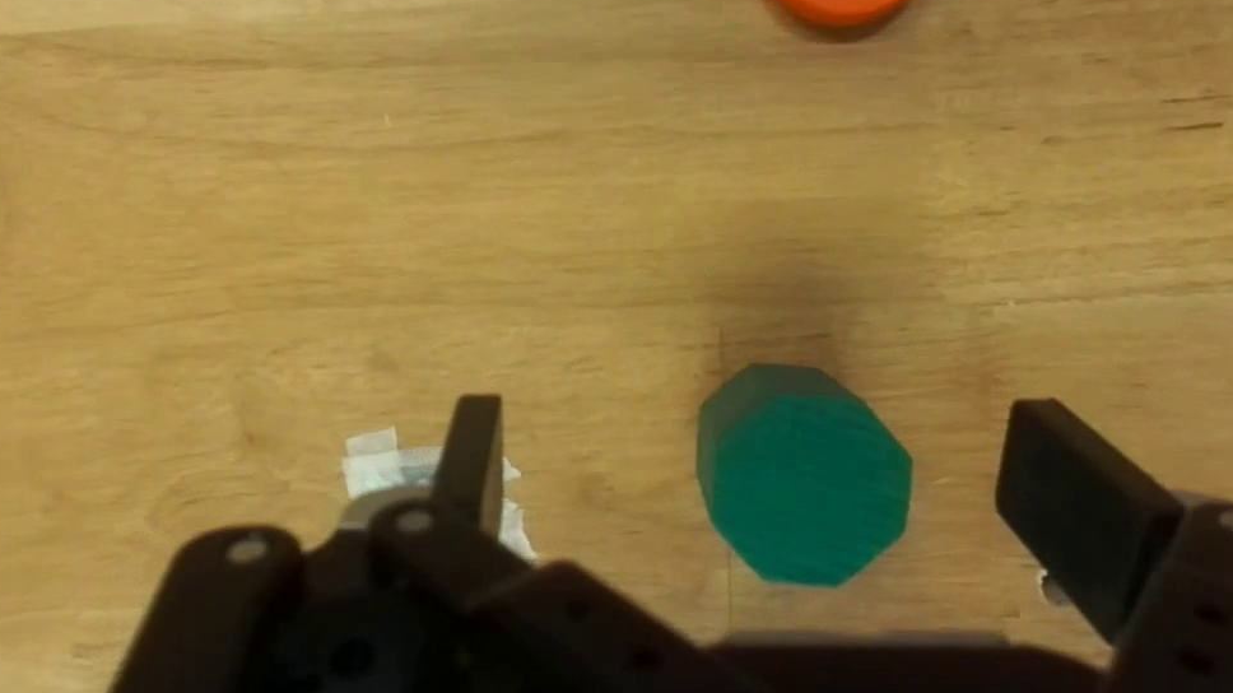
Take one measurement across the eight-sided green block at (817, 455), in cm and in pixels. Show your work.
Actual size ≈ 3.6 cm
Edges: (723, 537), (870, 410)
Apparent size = √((870 − 723)² + (537 − 410)²) = 194 px
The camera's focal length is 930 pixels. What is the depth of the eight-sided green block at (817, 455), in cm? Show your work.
Distance = focal length × actual size ÷ apparent size = 930 × 3.6 ÷ 194 = 17.3 cm
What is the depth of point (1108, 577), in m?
0.129
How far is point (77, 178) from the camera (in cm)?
22.5
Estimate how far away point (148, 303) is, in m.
0.228
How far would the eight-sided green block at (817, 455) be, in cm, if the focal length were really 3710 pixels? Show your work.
Distance = focal length × actual size ÷ apparent size = 3710 × 3.6 ÷ 194 = 68.8 cm
